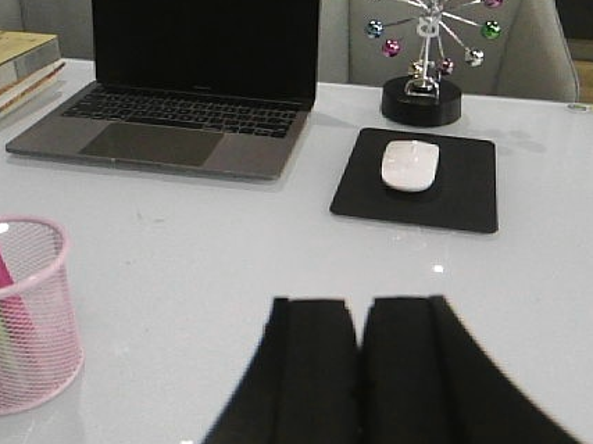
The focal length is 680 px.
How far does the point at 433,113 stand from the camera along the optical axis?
837mm

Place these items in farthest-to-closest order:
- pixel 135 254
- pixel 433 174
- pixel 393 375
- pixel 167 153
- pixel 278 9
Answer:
1. pixel 278 9
2. pixel 167 153
3. pixel 433 174
4. pixel 135 254
5. pixel 393 375

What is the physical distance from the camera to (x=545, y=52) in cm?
96.9

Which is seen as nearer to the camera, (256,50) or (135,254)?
(135,254)

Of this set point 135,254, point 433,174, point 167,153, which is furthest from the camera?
point 167,153

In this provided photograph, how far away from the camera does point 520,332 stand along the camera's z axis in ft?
1.742

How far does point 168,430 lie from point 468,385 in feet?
1.309

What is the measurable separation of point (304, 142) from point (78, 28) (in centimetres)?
69.3

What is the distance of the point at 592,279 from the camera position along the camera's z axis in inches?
23.05

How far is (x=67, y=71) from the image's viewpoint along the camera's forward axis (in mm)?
988

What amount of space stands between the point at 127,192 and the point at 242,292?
0.203 metres

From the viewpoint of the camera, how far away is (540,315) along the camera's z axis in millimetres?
546

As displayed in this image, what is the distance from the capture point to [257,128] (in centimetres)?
81.3

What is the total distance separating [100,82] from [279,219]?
16.08 inches

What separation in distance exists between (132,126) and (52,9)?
1.965ft

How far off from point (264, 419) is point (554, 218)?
636 mm

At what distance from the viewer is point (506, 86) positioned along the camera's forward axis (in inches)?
40.79

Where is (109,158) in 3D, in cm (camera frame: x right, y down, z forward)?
(-20.0, -6.8, 74.8)

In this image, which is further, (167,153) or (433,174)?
(167,153)

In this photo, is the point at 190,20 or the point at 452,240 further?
the point at 190,20

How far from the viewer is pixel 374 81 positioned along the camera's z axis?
1.115 metres

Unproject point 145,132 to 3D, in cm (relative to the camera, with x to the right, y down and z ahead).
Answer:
(-17.5, -10.4, 80.3)

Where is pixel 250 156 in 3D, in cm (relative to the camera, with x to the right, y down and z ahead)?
(-5.0, -7.3, 75.6)
